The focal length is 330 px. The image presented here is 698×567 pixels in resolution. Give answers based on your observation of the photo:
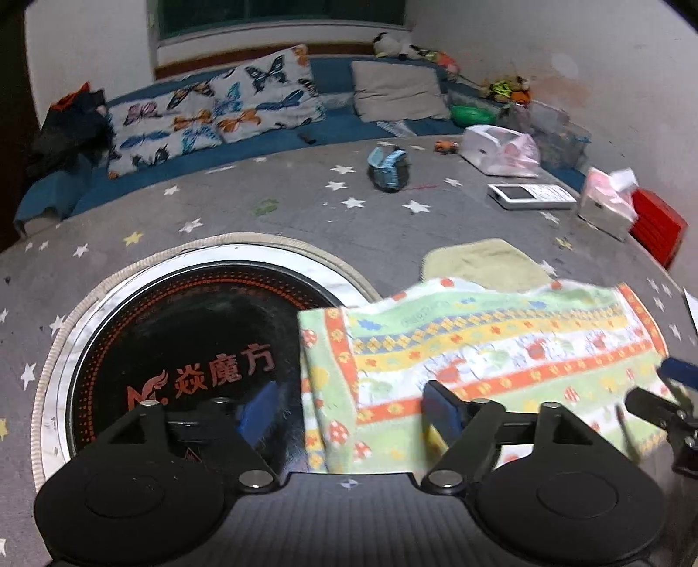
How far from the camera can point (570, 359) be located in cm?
19.0

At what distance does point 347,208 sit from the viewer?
34.5cm

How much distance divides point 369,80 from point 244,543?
214.1 centimetres

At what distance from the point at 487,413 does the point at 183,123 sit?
1783 millimetres

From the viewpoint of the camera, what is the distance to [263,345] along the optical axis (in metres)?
0.23

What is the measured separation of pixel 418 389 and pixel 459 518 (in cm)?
13.5

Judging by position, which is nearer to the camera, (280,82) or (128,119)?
(128,119)

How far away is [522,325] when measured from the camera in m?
0.20

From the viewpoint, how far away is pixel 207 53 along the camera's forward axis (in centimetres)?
155.7

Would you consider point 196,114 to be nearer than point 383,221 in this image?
No

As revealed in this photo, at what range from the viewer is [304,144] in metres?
1.34

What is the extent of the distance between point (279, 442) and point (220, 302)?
0.424 ft

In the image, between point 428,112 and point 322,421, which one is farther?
point 428,112

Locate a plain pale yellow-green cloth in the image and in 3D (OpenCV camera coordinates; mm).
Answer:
(484, 264), at (119, -38, 271)

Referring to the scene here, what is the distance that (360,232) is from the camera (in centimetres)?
31.4

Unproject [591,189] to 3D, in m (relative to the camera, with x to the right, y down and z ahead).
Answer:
(0.352, -0.173, 0.357)

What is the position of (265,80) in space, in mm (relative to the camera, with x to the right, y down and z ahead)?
(-467, -1224, 1392)

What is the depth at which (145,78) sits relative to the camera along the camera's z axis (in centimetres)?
124.1

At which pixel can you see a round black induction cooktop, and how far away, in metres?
(174, 349), 0.218 metres
